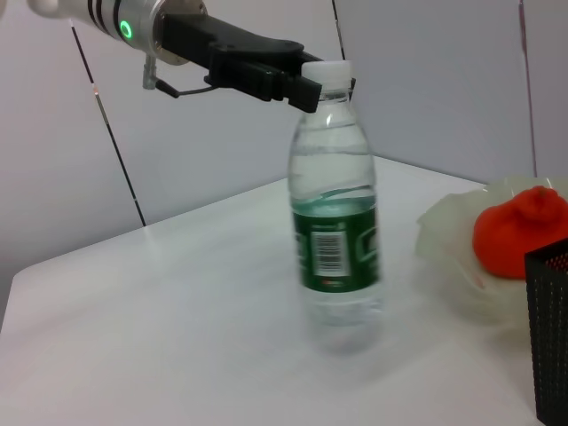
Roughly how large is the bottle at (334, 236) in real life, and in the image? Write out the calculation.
Actual size ≈ 22.4 cm
Edges: (326, 62), (340, 349)
Size in the image = sqrt((340 - 326)^2 + (349 - 62)^2) = 287 px
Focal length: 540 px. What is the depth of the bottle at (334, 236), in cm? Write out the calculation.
Depth = focal length * actual size / size in the image = 540 * 22.4 / 287 = 42.1 cm
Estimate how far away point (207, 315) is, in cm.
53.3
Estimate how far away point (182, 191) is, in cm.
85.8
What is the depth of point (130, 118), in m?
0.800
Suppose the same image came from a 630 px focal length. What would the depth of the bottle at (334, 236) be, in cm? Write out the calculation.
Depth = focal length * actual size / size in the image = 630 * 22.4 / 287 = 49.2 cm
